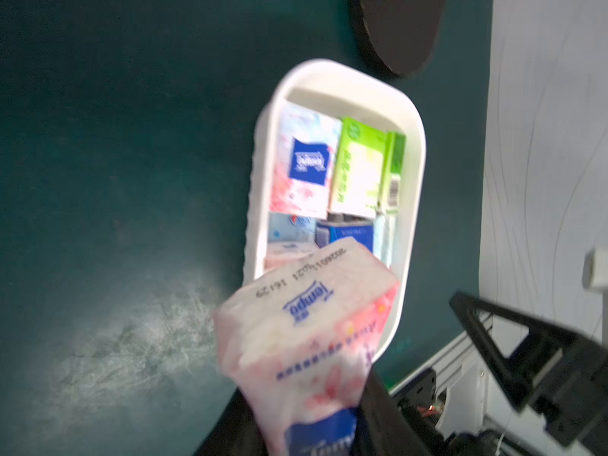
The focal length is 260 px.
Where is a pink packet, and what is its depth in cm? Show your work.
Location: (306, 324)
Opposite edges: (246, 398), (387, 318)
Size in pixels = sqrt((387 - 246)**2 + (398 - 318)**2) = 162 px
True size ~ 4.0 cm
Distance = focal length * true size / size in pixels = 260 * 4.0 / 162 = 6.4 cm
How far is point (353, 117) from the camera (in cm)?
21.3
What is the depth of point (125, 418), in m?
0.204
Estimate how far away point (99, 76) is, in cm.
16.3
